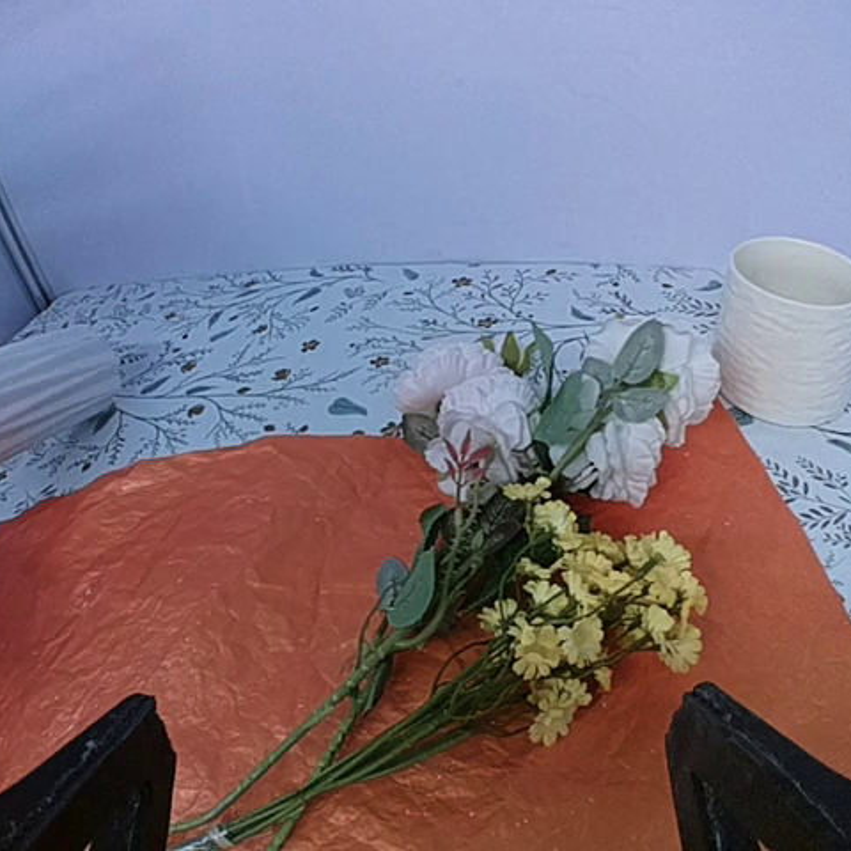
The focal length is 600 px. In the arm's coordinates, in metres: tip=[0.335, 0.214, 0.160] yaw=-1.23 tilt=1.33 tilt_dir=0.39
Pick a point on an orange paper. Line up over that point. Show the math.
Orange paper: pixel (202, 580)
Going straight down, the gripper lands: below the image
Error right in the image ~ -0.139 m
Error up in the image ~ 0.140 m
Image right, in the arm's axes = (cos(yaw), sin(yaw)) = (cos(-1.23), sin(-1.23)) = (0.334, -0.942)
Image up, in the arm's axes = (-sin(yaw), cos(yaw)) = (0.942, 0.334)
Move = error right * image right + error up * image up = -0.139 * (0.334, -0.942) + 0.140 * (0.942, 0.334) = (0.085, 0.178) m
Target = tip + move = (0.335, 0.214) + (0.085, 0.178) = (0.420, 0.392) m
Length of the move = sqrt(0.085**2 + 0.178**2) = 0.197 m
Lined up to begin with (within 0.02 m)? 0.197 >= 0.02, so no
